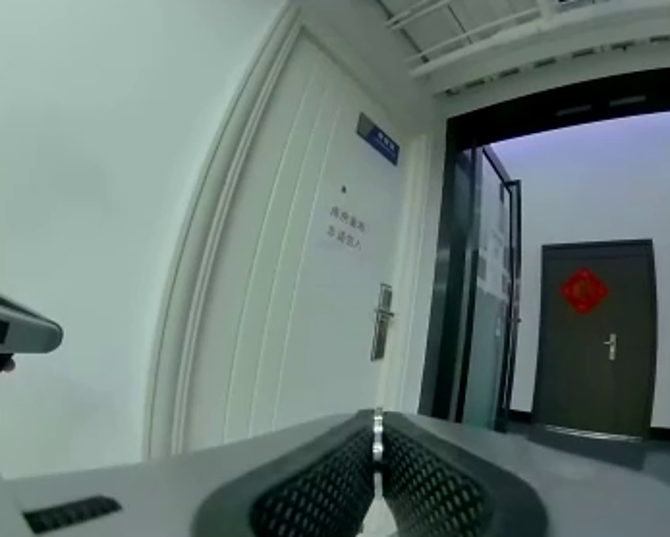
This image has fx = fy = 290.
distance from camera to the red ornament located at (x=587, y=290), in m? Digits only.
2.850
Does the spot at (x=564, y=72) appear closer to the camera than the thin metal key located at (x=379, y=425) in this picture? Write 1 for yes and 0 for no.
0
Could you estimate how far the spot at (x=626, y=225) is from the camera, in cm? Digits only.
261.2
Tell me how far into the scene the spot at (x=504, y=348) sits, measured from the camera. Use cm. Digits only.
185.0
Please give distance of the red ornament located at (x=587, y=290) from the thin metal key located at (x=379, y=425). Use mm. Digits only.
4185
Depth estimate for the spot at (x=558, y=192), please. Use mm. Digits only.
3403
